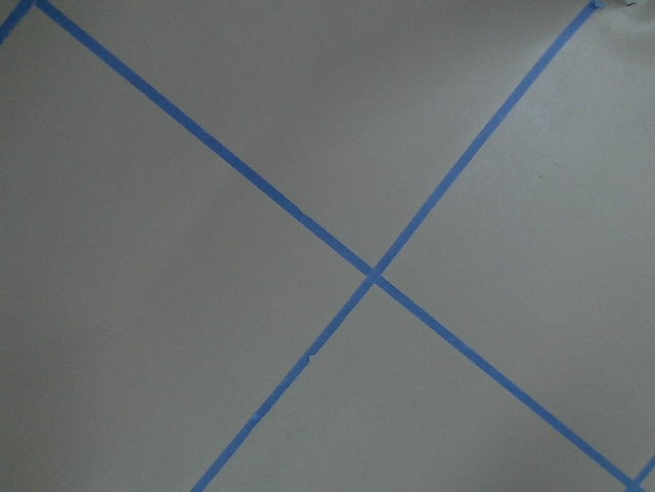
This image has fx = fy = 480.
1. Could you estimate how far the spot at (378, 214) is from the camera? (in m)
I'd estimate 0.472 meters.
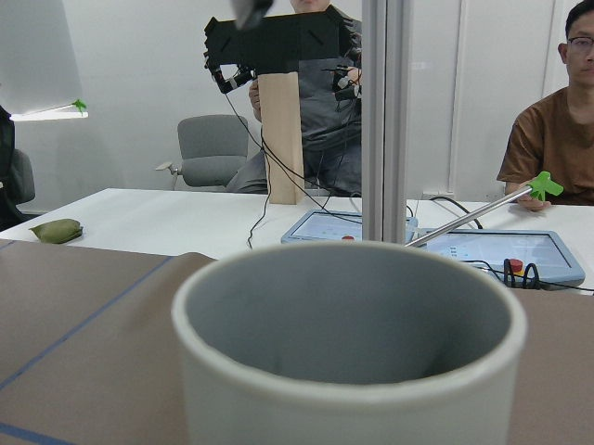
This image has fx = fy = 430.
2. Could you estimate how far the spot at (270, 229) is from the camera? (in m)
I'd estimate 1.183 meters.
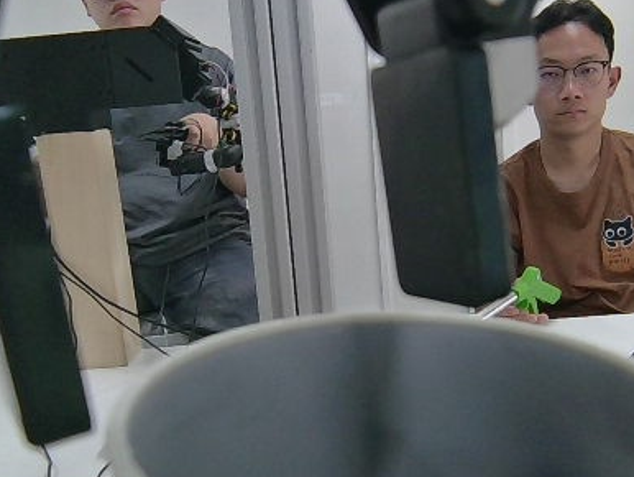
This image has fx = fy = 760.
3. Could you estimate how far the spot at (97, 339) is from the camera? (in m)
I'd estimate 1.279 meters.
